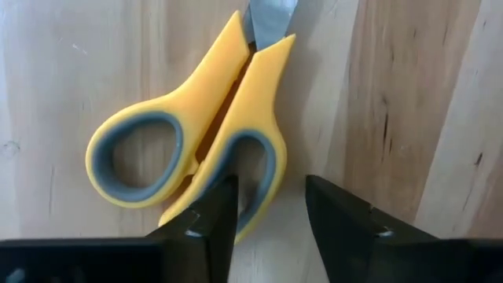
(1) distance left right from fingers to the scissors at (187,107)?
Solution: Left 3.5 centimeters
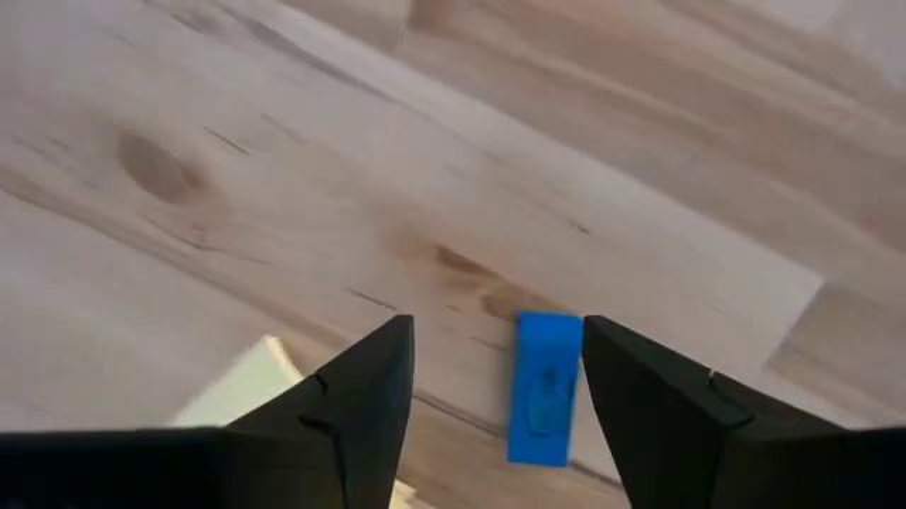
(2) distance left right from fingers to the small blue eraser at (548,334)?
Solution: Right 1.6 centimeters
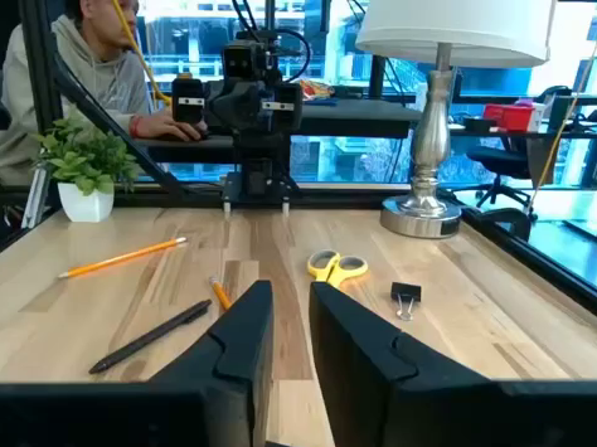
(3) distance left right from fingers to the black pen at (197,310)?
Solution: Left 7.5 centimeters
